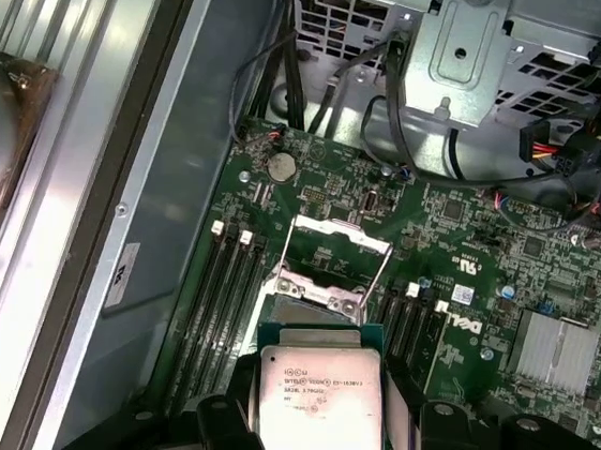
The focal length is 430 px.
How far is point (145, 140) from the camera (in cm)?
15.9
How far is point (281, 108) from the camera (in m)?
0.326
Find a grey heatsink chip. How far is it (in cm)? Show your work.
Position in the image: (555, 350)
Endpoints: (544, 382), (563, 320)
Apparent size = √((563 - 544)² + (382 - 320)²) = 65 px
True size ≈ 4.2 cm
Depth = focal length × true size / apparent size = 430 × 4.2 / 65 = 27.8 cm
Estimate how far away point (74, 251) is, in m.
0.155
